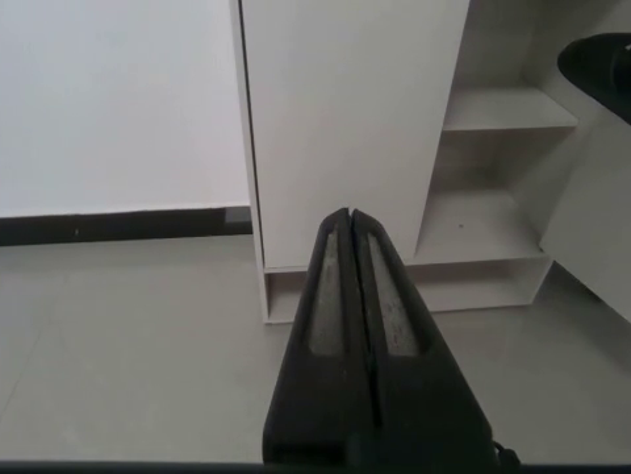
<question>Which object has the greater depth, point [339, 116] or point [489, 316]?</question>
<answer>point [489, 316]</answer>
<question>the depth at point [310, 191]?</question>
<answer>509 millimeters</answer>
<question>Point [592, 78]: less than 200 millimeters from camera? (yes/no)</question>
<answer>no</answer>
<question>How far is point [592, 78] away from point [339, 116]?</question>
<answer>229 millimeters</answer>
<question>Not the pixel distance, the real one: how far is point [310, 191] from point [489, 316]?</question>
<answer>388 millimeters</answer>
